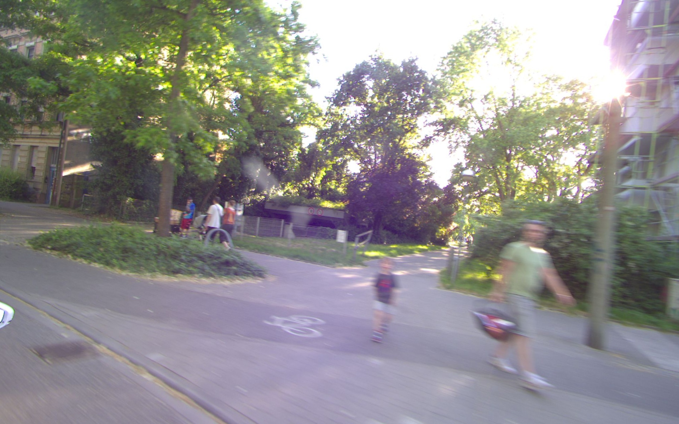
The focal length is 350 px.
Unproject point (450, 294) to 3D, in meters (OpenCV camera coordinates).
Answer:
(2.91, 1.87, 9.25)

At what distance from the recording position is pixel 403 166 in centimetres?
2334

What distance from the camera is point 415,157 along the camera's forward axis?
26.8m

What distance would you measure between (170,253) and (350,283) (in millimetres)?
4342

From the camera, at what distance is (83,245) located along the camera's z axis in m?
8.05

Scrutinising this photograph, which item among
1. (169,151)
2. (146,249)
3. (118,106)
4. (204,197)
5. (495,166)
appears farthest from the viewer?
(495,166)

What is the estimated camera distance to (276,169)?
98.1ft

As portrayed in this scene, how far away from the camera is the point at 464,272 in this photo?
13130 millimetres

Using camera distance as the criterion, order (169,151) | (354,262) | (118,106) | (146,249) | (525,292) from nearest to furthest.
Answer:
1. (525,292)
2. (146,249)
3. (169,151)
4. (118,106)
5. (354,262)

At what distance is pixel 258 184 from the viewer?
2966 centimetres

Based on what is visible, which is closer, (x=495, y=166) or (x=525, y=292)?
(x=525, y=292)

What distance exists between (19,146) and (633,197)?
35.4 meters

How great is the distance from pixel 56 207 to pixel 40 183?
107 inches

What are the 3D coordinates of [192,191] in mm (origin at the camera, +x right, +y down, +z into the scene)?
(-11484, -2252, 27066)

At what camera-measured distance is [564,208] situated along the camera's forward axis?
9990mm

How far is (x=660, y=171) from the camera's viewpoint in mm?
14657

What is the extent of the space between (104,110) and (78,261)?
17.1 feet

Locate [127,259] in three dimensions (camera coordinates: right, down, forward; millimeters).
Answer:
(-4724, 812, 7730)

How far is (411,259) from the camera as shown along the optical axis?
17840 millimetres

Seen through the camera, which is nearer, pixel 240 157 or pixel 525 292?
pixel 525 292

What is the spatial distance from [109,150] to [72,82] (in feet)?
36.6

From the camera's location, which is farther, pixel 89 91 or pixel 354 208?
pixel 354 208

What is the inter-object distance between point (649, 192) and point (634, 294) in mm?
6101
